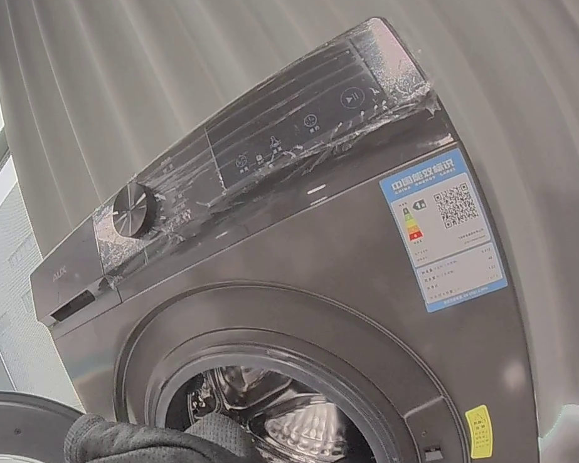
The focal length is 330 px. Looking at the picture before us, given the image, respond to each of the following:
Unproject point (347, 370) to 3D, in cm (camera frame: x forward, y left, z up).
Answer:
(28.3, -5.7, -12.5)

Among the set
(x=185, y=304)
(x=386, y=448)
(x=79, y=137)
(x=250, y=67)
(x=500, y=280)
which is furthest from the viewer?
(x=79, y=137)

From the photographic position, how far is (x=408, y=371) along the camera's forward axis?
0.261 metres

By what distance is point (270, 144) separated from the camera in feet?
0.913

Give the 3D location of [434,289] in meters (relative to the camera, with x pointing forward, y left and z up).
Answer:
(0.250, -0.115, -0.041)

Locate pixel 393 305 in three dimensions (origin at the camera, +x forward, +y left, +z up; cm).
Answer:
(26.1, -8.6, -5.7)

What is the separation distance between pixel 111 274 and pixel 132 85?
0.843m

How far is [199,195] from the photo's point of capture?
0.301 meters

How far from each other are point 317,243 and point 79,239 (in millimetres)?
307

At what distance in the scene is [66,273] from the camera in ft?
1.241

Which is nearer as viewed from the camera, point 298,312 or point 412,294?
point 412,294

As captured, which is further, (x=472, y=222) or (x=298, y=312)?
(x=298, y=312)

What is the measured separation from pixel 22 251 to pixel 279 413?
1.905 m

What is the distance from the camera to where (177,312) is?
0.335 m

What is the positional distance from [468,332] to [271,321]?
17.2 cm

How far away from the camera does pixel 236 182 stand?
0.287 meters

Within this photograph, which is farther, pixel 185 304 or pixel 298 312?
pixel 185 304

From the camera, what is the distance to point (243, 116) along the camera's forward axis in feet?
0.959

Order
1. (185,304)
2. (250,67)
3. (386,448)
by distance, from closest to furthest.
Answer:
(386,448), (185,304), (250,67)

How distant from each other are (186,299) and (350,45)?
0.283m

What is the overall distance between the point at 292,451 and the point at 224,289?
19.53 inches

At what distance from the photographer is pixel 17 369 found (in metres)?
1.669

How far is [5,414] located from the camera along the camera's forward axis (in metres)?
0.268
